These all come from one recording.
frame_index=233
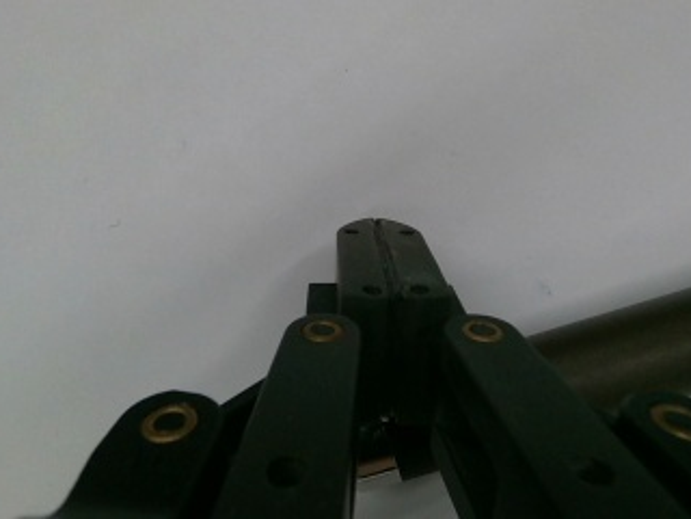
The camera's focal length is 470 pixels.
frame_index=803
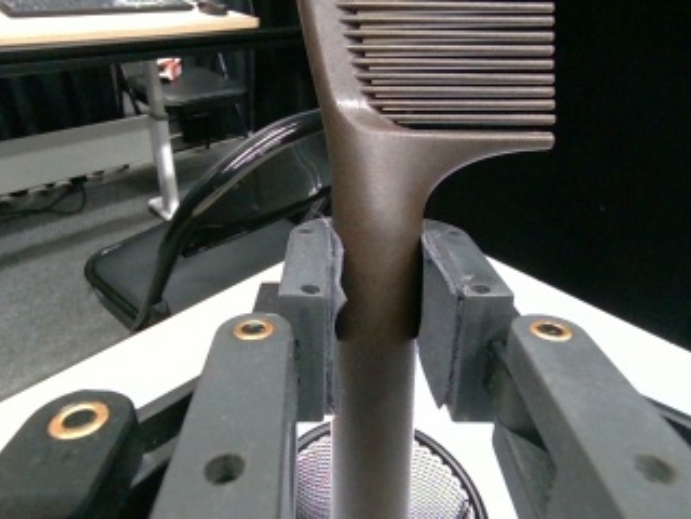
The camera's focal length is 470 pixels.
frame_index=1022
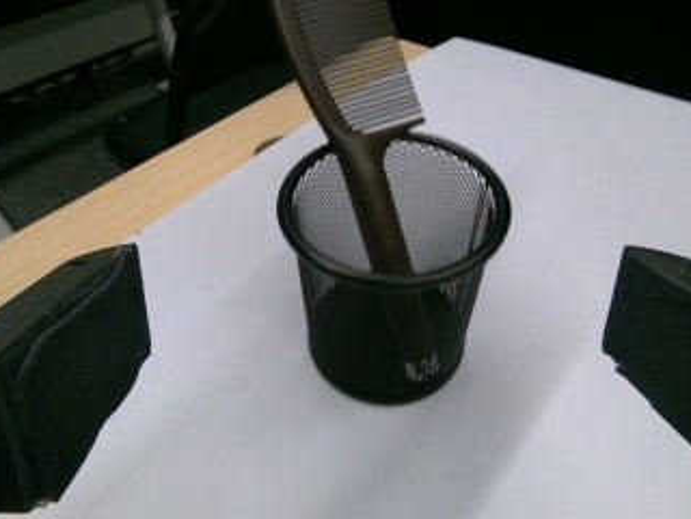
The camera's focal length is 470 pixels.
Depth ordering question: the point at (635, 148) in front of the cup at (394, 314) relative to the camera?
no

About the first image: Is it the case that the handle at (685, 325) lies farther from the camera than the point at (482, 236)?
no

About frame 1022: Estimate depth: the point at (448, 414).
8.9 in

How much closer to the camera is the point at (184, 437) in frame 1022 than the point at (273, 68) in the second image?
42.1 in

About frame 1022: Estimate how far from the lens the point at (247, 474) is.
8.3 in

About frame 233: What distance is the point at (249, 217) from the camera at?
4.9 in

